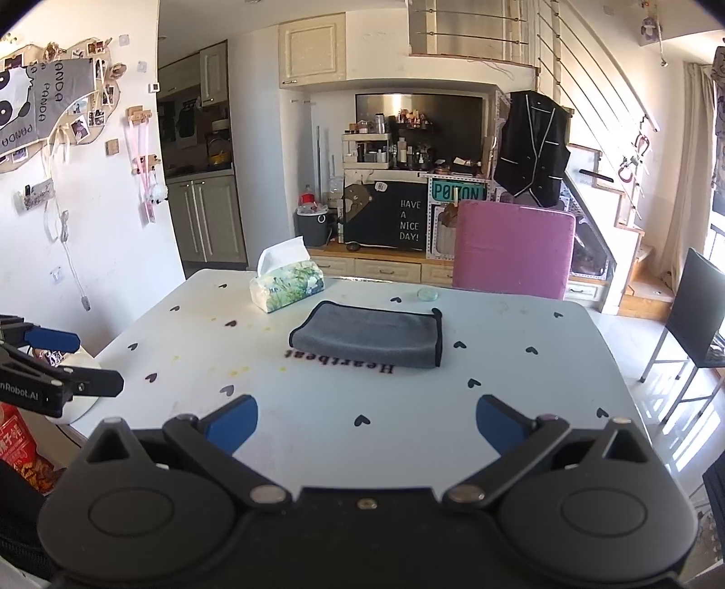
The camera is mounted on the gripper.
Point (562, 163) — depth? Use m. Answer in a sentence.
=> Point (562, 163) has a depth from the camera of 1.7 metres.
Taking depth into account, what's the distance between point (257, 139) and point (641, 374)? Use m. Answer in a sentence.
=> The distance of point (257, 139) from point (641, 374) is about 3.0 metres.
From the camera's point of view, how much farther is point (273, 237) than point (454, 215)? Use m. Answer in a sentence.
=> Point (273, 237) is more remote from the camera than point (454, 215) by 0.4 metres.
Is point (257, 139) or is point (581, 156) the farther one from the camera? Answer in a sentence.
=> In this photo, of point (257, 139) and point (581, 156), the more distant one is point (257, 139).
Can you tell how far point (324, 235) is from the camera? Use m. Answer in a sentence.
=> Looking through the camera, point (324, 235) is about 2.5 metres away.
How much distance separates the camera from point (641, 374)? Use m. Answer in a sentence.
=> In this image, the depth of point (641, 374) is roughly 1.6 metres.
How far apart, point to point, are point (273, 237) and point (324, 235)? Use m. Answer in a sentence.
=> From point (273, 237) to point (324, 235) it is 0.4 metres.
